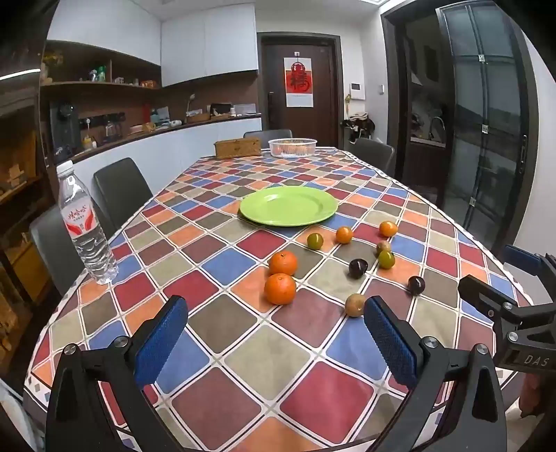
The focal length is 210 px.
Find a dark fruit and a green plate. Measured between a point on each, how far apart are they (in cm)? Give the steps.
Dark fruit: at (358, 266), depth ≈ 28.2 cm
Green plate: at (278, 206), depth ≈ 50.0 cm
Offset in the image plane ≈ 15.6 cm
Depth offset = 50.0 - 28.2 = 21.8 cm
Straight-line distance = √(offset in the image plane² + depth offset²) = √(15.6² + 21.8²) = 26.8 cm
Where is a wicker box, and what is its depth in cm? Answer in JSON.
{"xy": [242, 146], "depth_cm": 108.3}
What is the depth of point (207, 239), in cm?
40.0
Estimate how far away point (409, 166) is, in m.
1.891
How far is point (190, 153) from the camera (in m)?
2.000
